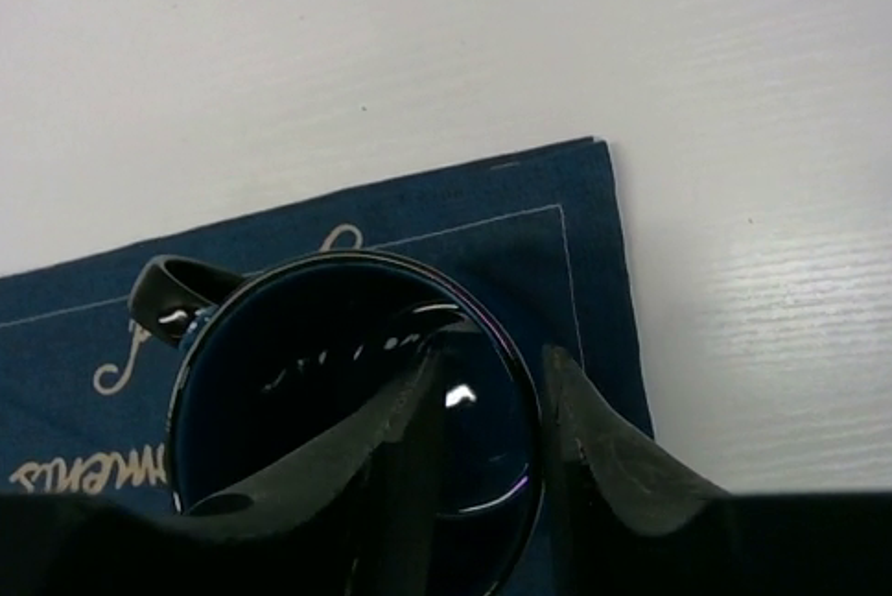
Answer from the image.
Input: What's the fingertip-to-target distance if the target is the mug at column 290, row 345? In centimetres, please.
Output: 5.6 cm
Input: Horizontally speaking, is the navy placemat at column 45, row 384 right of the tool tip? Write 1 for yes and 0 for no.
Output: 0
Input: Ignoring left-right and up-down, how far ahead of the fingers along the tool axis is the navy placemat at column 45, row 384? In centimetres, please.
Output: 5.9 cm
